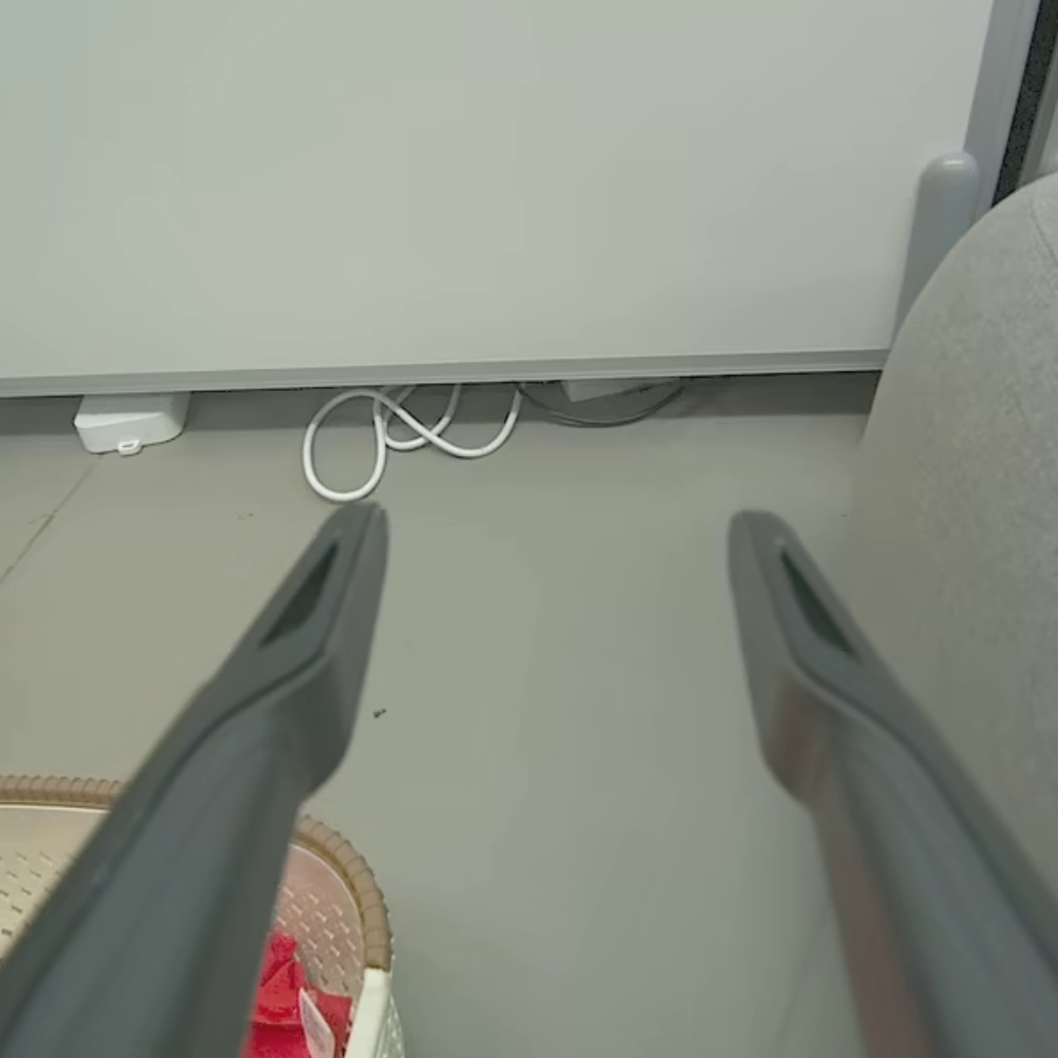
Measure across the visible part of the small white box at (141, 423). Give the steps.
Actual size ≈ 9.7 cm
Endpoints: (75, 425), (183, 422)
Apparent size = √((183 − 75)² + (425 − 422)²) = 108 px
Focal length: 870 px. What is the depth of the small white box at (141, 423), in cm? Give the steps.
Depth = focal length × actual size ÷ apparent size = 870 × 9.7 ÷ 108 = 78.1 cm
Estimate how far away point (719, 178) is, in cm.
61.5
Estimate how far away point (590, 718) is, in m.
0.559
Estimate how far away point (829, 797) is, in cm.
7.5
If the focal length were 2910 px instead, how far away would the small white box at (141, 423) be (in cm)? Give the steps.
Depth = focal length × actual size ÷ apparent size = 2910 × 9.7 ÷ 108 = 261.4 cm
